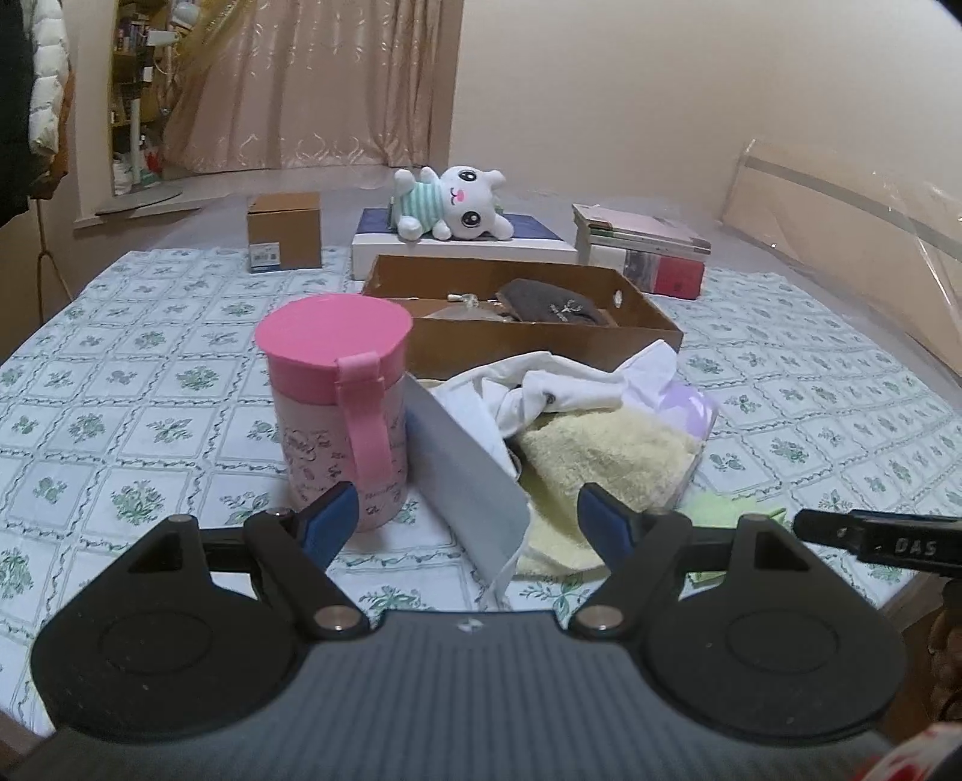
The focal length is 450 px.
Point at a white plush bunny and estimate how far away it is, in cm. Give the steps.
Pixel: (449, 204)
Opposite edges: (393, 203), (494, 202)
Span in pixels = √((494 - 393)² + (203 - 202)²) = 101 px
Actual span ≈ 15.5 cm
Depth = focal length · actual span / span in pixels = 450 · 15.5 / 101 = 69.1 cm
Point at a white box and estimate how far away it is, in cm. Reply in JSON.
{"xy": [533, 242], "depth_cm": 70.6}
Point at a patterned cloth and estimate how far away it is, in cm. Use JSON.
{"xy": [135, 405], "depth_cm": 35.0}
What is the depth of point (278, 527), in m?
0.087
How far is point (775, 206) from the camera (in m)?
1.363
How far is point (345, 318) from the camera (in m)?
0.256
